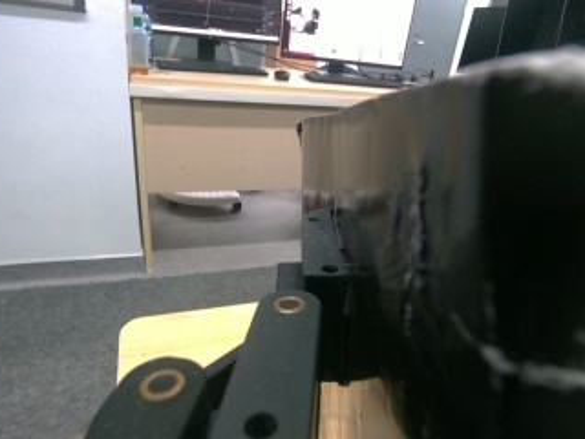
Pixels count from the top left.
Prompt: which is deeper the surface at x=370, y=83 or the surface at x=145, y=101
Answer in a sentence.
Response: Ranking the surface at x=370, y=83 and the surface at x=145, y=101 by depth, the farther comes out as the surface at x=370, y=83.

Prompt: Quick one: depth of the surface at x=10, y=46? Measure in metres. No need to be exact. Answer in a sentence.
Response: The distance from the camera to the surface at x=10, y=46 is 1.2 m.

Prompt: Could you check if the surface at x=59, y=324 is closer to the camera than 3 m? (yes/no)
Response: yes

Prompt: Is the surface at x=99, y=30 less than 1.8 m away from where the picture was taken? (yes/no)
Response: yes

Prompt: How far does the camera sit from the surface at x=112, y=375? Measure in metres. No need to be exact. Answer in a sentence.
Response: The scene depth at the surface at x=112, y=375 is 1.1 m.

Prompt: The surface at x=99, y=30 is how far from the surface at x=370, y=83? Measure in metres. No need to be exact. Answer in a sentence.
Response: Measured point to point, the surface at x=370, y=83 and the surface at x=99, y=30 are 1.1 m apart.

Prompt: Distance of the surface at x=75, y=293 from the lens? Measure in metres. No need to be exact. Answer in a sentence.
Response: By my estimate, the surface at x=75, y=293 is 1.4 m from the camera.

Prompt: What is the direct line distance between the surface at x=145, y=101 and the surface at x=112, y=375? Measure in metres. No need to be exact. Answer in a sentence.
Response: The 3D distance between the surface at x=145, y=101 and the surface at x=112, y=375 comes to 0.9 m.

